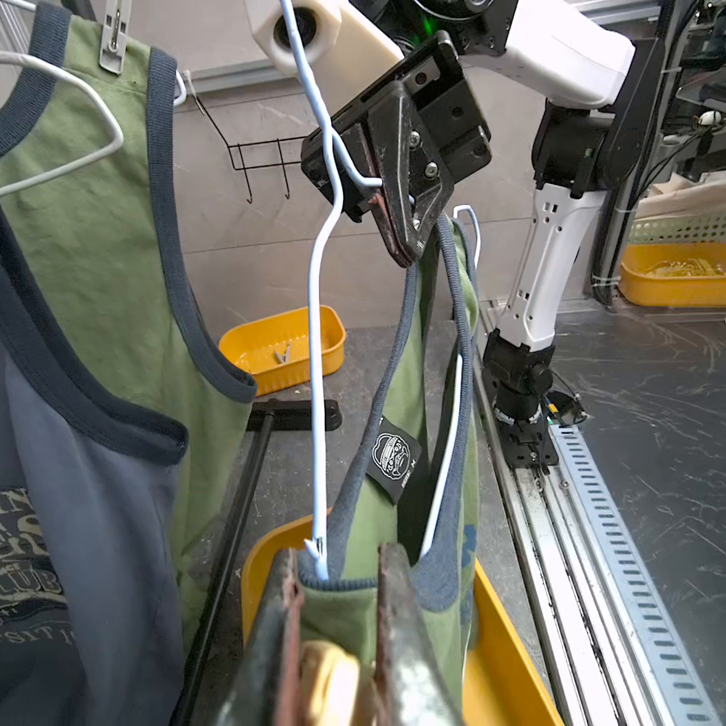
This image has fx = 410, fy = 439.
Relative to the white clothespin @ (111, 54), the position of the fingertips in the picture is lower.
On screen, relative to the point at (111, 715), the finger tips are higher.
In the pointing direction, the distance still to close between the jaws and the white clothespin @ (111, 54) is 0.24 m.
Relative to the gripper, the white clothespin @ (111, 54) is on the left.
